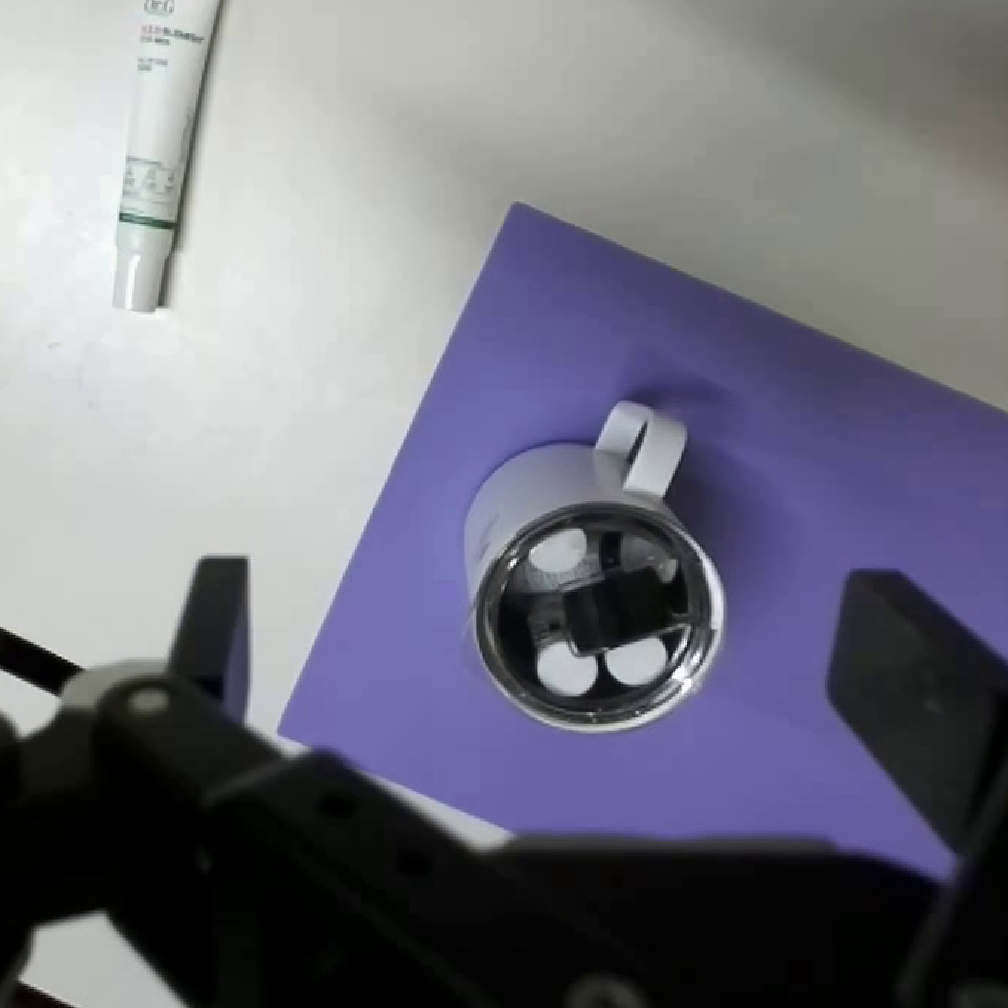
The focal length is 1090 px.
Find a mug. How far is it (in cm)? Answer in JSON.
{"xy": [598, 601], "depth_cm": 37.8}
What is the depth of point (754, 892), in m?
0.09
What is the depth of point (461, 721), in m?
0.49
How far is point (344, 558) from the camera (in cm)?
47.9
